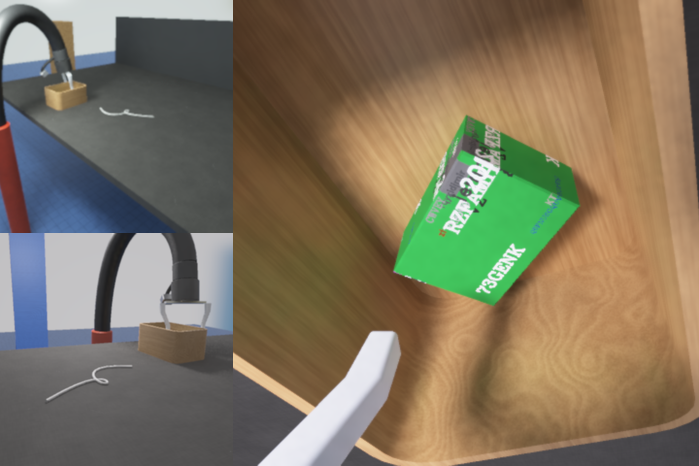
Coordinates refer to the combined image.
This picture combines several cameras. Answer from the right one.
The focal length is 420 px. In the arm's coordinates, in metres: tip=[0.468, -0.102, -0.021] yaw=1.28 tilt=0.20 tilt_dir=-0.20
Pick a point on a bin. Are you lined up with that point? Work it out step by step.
Bin: at (329, 172)
Going straight down, the gripper lands at: (546, 240)
Gap right in the image ~ -0.090 m
Gap up in the image ~ 0.016 m
Image right, in the arm's axes = (cos(yaw), sin(yaw)) = (cos(1.28), sin(1.28)) = (0.287, 0.958)
Image up, in the arm's axes = (-sin(yaw), cos(yaw)) = (-0.958, 0.287)
Move = gap right * image right + gap up * image up = -0.090 * (0.287, 0.958) + 0.016 * (-0.958, 0.287) = (-0.041, -0.082) m
New position = tip + move = (0.468, -0.102) + (-0.041, -0.082) = (0.427, -0.184) m
Distance to move = sqrt((-0.041)**2 + (-0.082)**2) = 0.092 m
Lined up (within 0.02 m)? 0.092 >= 0.02, so no
